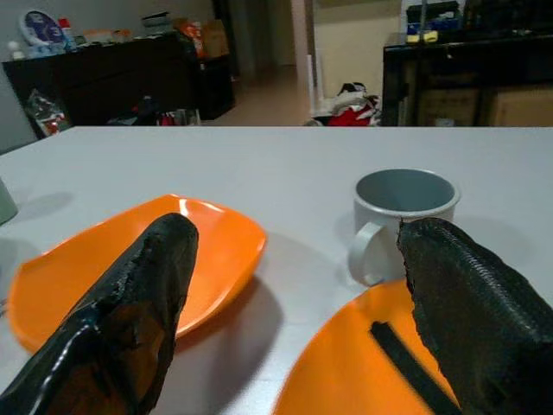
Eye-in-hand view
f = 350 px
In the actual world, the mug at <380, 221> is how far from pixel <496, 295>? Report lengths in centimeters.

It's about 19.2 centimetres.

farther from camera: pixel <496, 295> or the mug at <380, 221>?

I think the mug at <380, 221>.

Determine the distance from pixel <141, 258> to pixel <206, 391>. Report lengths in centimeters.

Close to 19.9 centimetres.

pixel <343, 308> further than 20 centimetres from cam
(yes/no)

yes

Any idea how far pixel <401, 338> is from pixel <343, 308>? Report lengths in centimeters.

roughly 4.4 centimetres

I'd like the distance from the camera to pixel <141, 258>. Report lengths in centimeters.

I'd say 7.1 centimetres.

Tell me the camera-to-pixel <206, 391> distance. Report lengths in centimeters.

It's roughly 23.3 centimetres from the lens.

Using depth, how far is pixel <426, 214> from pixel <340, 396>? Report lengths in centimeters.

Around 13.4 centimetres.

